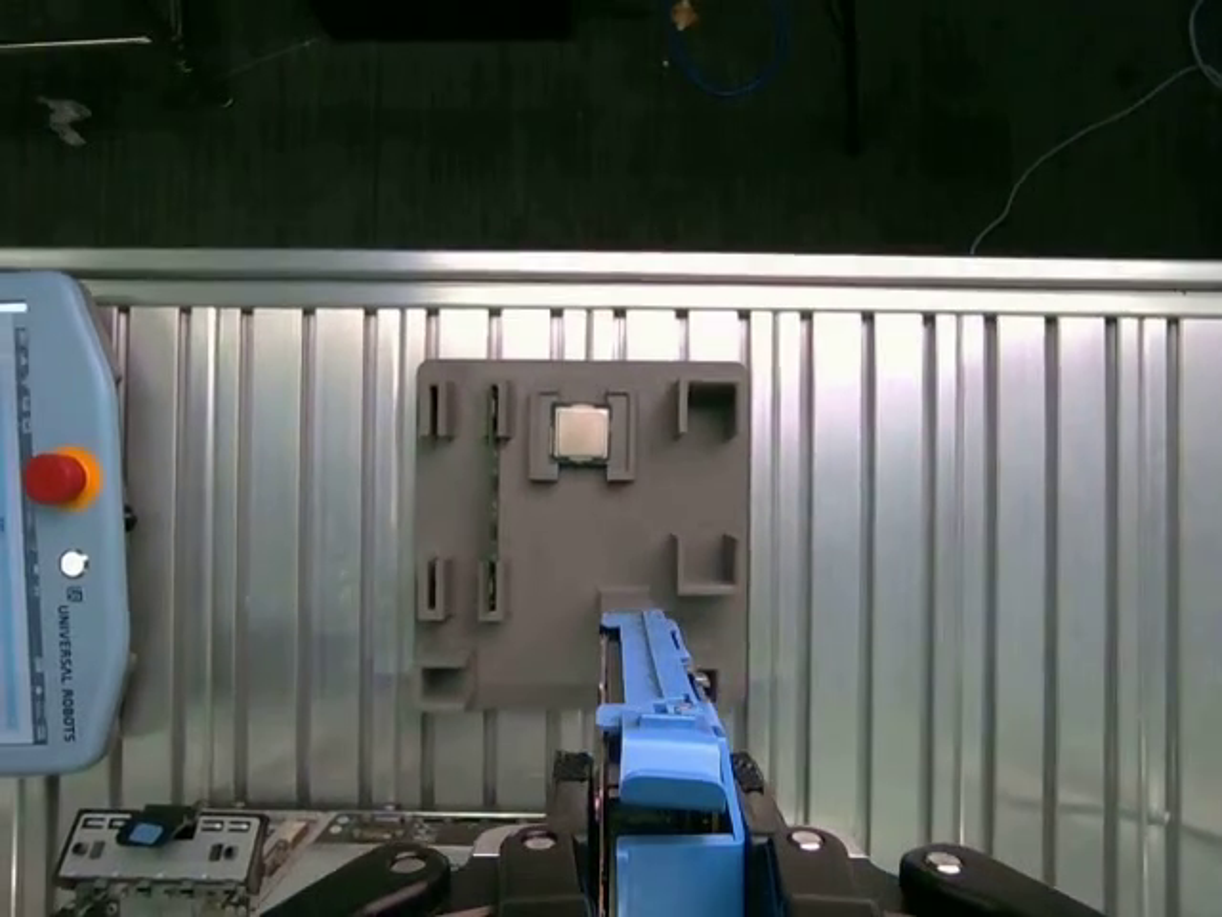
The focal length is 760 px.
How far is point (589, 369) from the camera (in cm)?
46.9
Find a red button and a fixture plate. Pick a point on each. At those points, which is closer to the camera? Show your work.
Red button: pixel (54, 478), depth ~ 41.6 cm
Fixture plate: pixel (575, 554), depth ~ 46.8 cm
Compare the depths: 41.6 < 46.8
Closer: red button
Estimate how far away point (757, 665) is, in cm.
47.9
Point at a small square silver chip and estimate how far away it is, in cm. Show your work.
Location: (583, 432)
Edges: (580, 404), (580, 463)
Size in the image = 463 - 404 = 59 px
Real size ~ 3.6 cm
Distance from the camera = focal length * real size / size in the image = 760 * 3.6 / 59 = 46.4 cm
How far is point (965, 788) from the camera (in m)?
0.479
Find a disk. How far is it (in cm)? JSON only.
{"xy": [659, 734], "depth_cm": 13.1}
